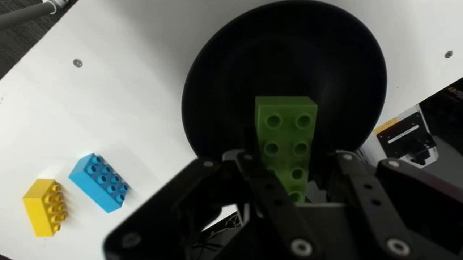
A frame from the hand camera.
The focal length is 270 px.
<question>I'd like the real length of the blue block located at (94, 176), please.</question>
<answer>approximately 6.6cm</answer>
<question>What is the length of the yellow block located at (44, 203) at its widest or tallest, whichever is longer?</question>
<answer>approximately 7.0cm</answer>
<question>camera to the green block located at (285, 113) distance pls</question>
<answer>approximately 15.3cm</answer>
